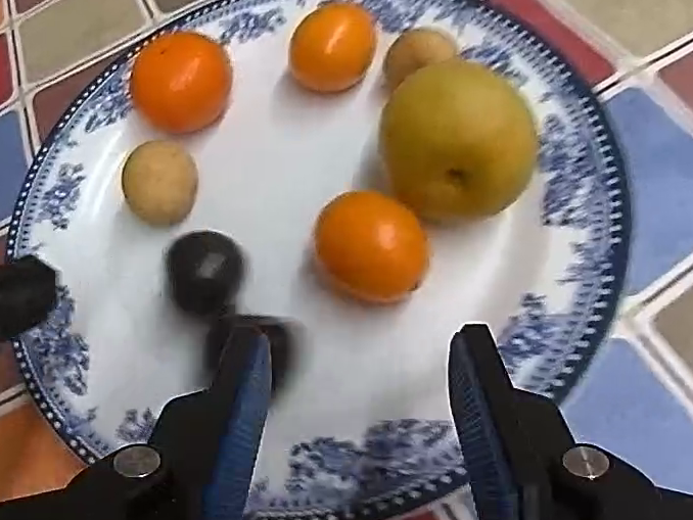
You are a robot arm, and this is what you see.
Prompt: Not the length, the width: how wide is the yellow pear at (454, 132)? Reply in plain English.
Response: The true width of the yellow pear at (454, 132) is 46 mm.

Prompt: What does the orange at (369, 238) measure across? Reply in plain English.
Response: Edge to edge, the orange at (369, 238) spans 34 mm.

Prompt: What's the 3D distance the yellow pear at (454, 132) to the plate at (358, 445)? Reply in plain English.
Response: The segment joining the yellow pear at (454, 132) and the plate at (358, 445) has a length of 89 mm.

